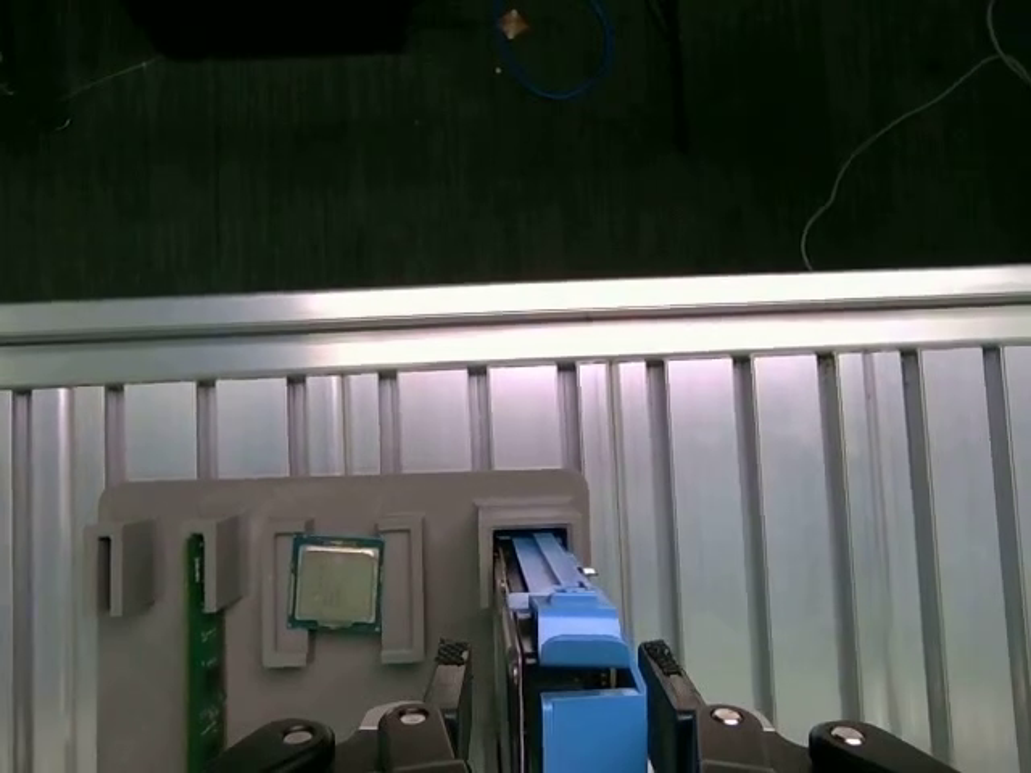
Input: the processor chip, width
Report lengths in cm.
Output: 4 cm
